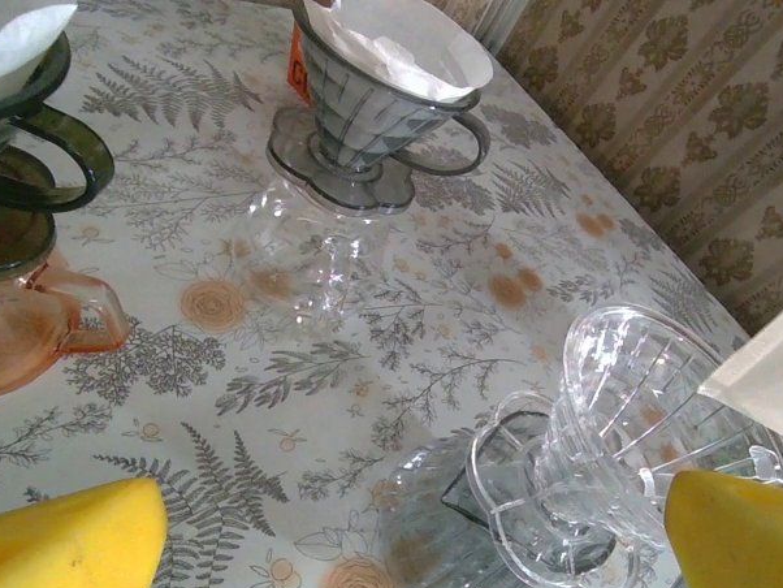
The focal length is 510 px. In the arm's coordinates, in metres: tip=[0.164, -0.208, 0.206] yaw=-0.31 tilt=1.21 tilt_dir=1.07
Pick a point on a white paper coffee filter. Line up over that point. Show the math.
White paper coffee filter: at (390, 46)
Where the gripper would land: below the image
Error right in the image ≈ -0.008 m
Error up in the image ≈ 0.196 m
Image right, in the arm's axes = (cos(yaw), sin(yaw)) = (cos(-0.31), sin(-0.31)) = (0.952, -0.305)
Image up, in the arm's axes = (-sin(yaw), cos(yaw)) = (0.305, 0.952)
Move = error right × image right + error up × image up = -0.008 × (0.952, -0.305) + 0.196 × (0.305, 0.952) = (0.052, 0.189) m
Goal = tip + move = (0.164, -0.208) + (0.052, 0.189) = (0.216, -0.019) m
Length of the move = √(0.052² + 0.189²) = 0.196 m
Already lined up (within 0.02 m)? 0.196 ≥ 0.02, so no
